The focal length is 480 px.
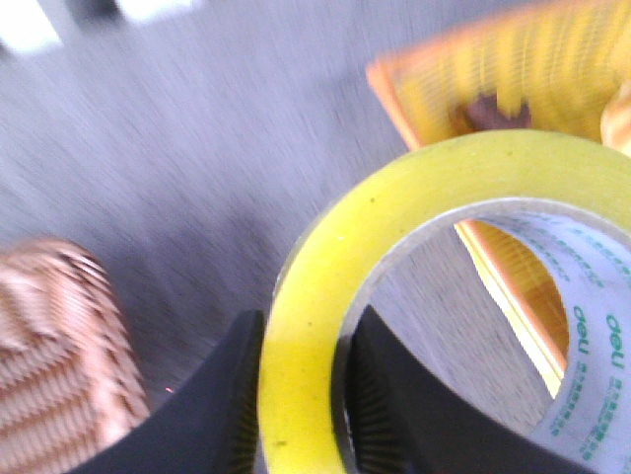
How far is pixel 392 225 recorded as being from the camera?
96 mm

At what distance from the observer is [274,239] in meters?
0.37

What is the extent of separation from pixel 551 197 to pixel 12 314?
0.32m

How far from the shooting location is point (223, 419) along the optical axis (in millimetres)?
69

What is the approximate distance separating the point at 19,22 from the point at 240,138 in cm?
20.7

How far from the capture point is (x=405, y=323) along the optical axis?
13.57 inches

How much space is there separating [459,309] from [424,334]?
0.107ft

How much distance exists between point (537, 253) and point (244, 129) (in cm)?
30.9

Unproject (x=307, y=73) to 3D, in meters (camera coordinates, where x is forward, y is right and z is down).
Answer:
(0.441, -0.008, -0.129)

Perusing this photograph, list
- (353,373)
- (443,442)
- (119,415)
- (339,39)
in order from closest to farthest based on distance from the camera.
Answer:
(443,442) → (353,373) → (119,415) → (339,39)

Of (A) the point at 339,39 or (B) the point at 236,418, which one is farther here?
(A) the point at 339,39

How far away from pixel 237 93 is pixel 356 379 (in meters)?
0.37

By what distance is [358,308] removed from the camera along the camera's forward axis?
0.10m

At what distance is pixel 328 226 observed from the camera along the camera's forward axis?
9.5cm

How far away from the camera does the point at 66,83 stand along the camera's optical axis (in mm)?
417

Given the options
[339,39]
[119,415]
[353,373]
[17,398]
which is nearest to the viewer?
[353,373]

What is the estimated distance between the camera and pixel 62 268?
28.2cm

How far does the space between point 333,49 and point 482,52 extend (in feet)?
0.47

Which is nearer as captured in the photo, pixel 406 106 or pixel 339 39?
pixel 406 106

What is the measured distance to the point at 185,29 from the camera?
0.45m

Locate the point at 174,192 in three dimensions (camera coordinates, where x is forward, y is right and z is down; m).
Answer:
(0.381, -0.112, -0.018)

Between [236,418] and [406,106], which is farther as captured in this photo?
[406,106]

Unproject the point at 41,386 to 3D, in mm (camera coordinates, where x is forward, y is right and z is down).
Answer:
(304, -171, 107)
